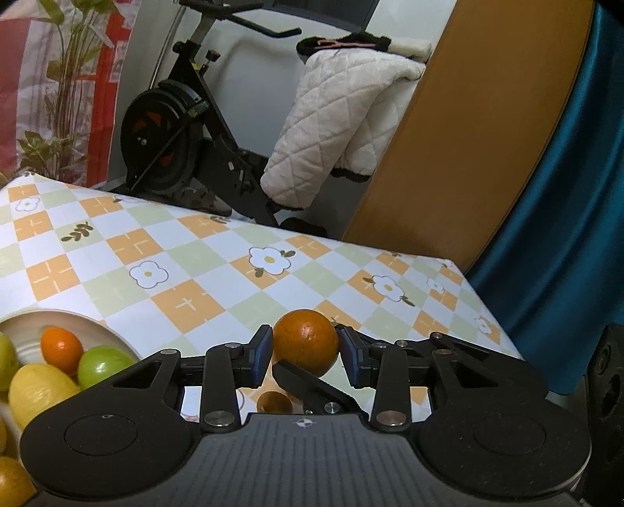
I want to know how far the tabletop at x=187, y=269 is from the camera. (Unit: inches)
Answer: 12.2 inches
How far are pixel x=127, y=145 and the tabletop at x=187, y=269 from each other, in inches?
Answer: 44.4 inches
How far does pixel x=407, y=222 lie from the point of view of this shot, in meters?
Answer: 0.622 meters
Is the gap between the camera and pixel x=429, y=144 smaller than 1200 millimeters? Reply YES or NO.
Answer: YES
